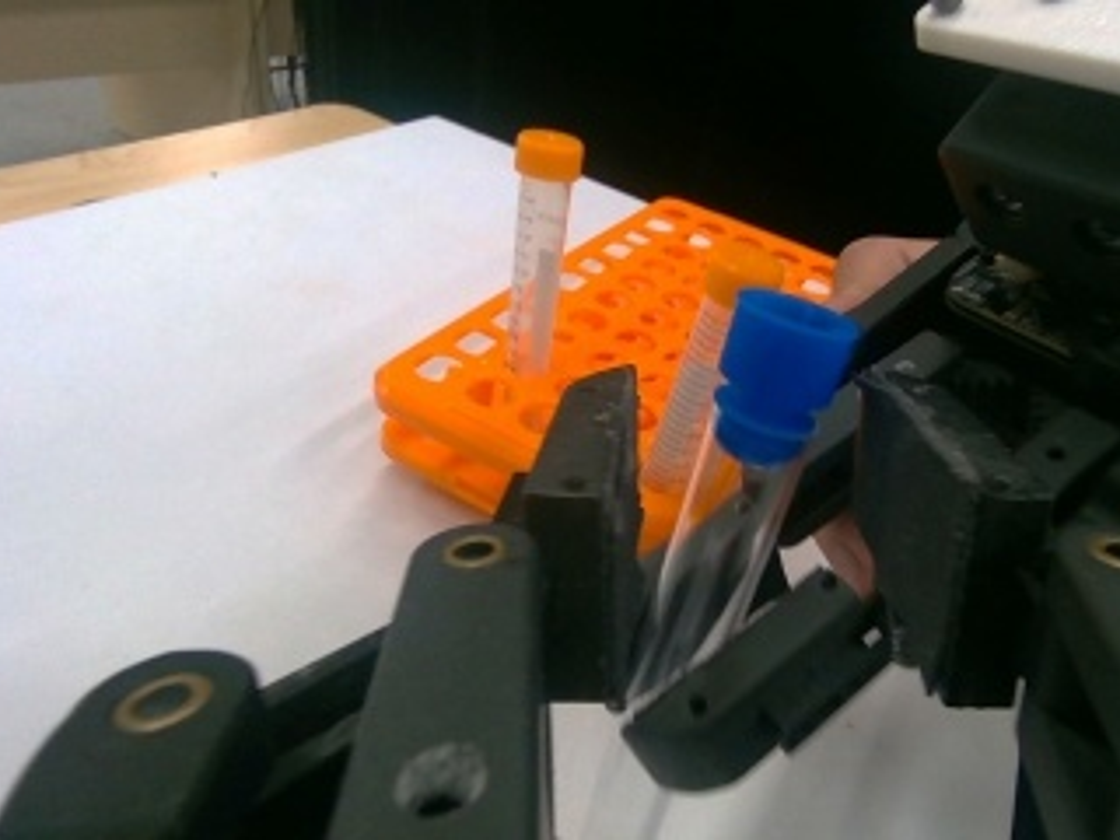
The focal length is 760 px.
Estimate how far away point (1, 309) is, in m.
0.32
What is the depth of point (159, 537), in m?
0.25
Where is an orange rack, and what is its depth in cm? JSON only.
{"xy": [467, 414], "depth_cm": 25.2}
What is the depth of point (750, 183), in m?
1.11
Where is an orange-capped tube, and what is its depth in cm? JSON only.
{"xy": [551, 148], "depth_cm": 23.4}
